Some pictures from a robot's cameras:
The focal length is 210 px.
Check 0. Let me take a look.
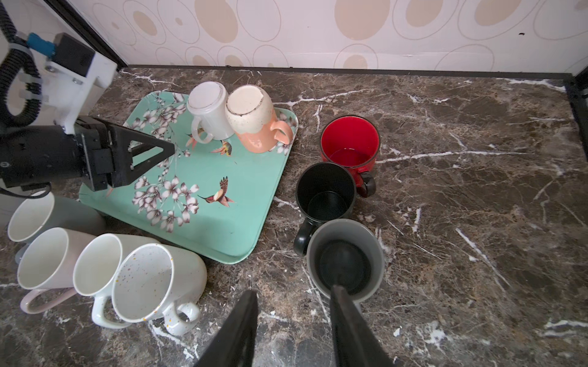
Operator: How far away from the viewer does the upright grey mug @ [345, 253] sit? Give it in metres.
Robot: 0.314 metres
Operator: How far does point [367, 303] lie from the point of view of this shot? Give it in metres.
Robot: 0.293 metres
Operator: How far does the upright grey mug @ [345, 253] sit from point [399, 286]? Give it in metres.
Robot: 0.084 metres
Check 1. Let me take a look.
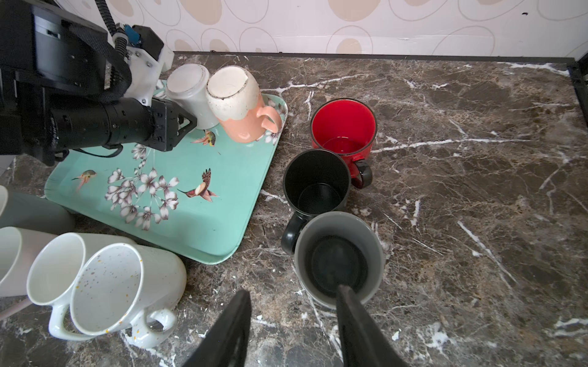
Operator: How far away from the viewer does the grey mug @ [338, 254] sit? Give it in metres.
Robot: 0.287 metres
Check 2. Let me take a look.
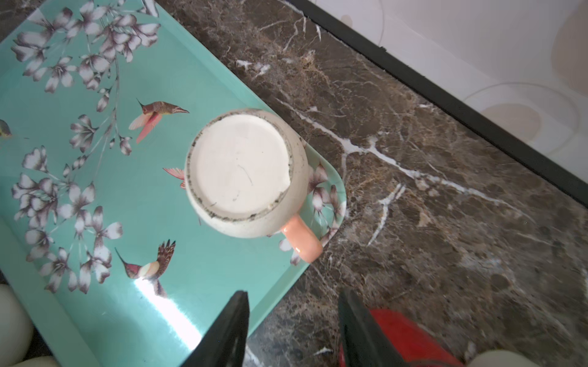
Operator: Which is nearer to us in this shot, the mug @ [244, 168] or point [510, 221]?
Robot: The mug @ [244, 168]
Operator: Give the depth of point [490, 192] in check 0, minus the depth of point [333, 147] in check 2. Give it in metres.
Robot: 0.092 metres
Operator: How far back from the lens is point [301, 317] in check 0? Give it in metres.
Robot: 0.301 metres
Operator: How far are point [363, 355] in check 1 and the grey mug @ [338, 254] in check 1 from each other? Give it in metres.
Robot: 0.234 metres
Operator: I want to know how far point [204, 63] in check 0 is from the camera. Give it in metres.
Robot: 0.613 metres
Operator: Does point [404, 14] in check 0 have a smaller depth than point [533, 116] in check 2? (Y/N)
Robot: N
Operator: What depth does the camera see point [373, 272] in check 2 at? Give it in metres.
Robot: 0.206 metres
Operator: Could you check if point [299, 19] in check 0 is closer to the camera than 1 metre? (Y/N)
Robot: Y
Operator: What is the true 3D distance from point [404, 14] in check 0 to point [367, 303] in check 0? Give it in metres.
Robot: 0.482 metres
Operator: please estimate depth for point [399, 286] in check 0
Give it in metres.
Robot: 0.294 metres
